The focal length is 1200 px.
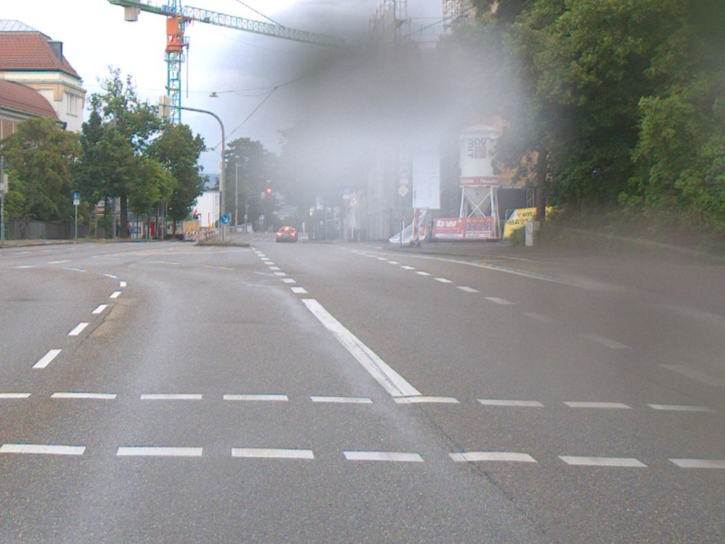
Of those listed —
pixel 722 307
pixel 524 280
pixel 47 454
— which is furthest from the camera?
pixel 524 280

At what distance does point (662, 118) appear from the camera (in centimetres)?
3516

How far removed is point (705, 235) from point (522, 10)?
15433mm

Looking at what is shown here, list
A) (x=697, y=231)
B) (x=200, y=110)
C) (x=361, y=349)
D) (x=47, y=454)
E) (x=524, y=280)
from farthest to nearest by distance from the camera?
(x=200, y=110) > (x=697, y=231) > (x=524, y=280) > (x=361, y=349) > (x=47, y=454)

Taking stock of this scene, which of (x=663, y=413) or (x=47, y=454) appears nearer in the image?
(x=47, y=454)

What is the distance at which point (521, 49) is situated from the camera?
4041 cm

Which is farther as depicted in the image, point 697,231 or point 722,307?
point 697,231

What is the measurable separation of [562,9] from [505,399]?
37.2 meters

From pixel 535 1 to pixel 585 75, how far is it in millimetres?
6826

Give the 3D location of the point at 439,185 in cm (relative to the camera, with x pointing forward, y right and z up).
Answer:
(7245, 457, 494)

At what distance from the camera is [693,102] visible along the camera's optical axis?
129 feet

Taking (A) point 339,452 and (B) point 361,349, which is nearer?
(A) point 339,452

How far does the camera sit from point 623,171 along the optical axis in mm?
43620

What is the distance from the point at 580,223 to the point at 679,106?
1148 centimetres

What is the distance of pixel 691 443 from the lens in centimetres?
833

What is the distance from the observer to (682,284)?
2656 cm

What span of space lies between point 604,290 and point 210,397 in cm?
1573

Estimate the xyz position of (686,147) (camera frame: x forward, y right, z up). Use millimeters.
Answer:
(36109, 9453, 3489)

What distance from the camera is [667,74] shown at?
40.1 m

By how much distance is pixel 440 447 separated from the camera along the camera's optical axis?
7.94 metres

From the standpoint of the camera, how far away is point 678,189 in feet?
121

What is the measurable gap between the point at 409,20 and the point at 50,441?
69.0 metres

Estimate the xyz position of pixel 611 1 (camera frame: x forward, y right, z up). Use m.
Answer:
(37.26, 7.60, 7.91)
